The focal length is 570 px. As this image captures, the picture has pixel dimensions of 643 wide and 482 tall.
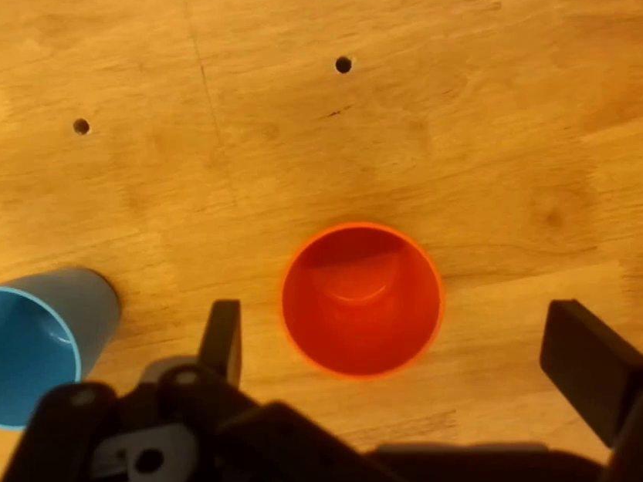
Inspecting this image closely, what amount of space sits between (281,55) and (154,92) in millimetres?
78

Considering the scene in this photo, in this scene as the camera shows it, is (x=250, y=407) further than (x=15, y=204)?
No

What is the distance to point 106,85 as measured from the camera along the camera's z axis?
0.333 m

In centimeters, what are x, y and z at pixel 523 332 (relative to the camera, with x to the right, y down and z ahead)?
(12.4, 5.7, 35.3)

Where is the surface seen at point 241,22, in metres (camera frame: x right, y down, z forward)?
(-0.045, -0.124, 0.323)

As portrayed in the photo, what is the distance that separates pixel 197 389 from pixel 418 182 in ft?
0.823

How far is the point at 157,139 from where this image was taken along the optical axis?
0.338 meters

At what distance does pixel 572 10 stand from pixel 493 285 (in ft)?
0.517

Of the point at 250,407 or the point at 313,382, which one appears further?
the point at 313,382

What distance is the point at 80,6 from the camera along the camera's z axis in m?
0.324

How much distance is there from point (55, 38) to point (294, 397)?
0.865 ft

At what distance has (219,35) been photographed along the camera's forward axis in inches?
12.79

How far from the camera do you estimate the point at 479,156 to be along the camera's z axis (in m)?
0.333

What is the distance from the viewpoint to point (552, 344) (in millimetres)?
160

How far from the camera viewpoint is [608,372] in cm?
13.3

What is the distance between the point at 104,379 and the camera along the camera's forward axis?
0.370 m

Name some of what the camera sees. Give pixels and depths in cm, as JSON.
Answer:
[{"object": "orange cup", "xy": [361, 305], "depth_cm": 35.0}, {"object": "blue cup", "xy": [6, 355], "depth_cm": 32.7}]
